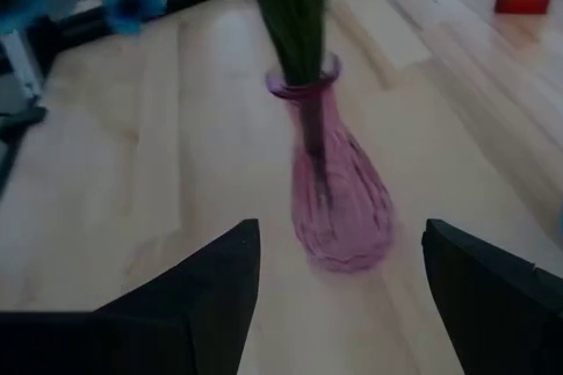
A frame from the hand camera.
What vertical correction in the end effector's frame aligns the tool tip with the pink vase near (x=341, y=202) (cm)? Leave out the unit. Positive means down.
3.8

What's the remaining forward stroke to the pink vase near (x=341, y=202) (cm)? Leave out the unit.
10.0

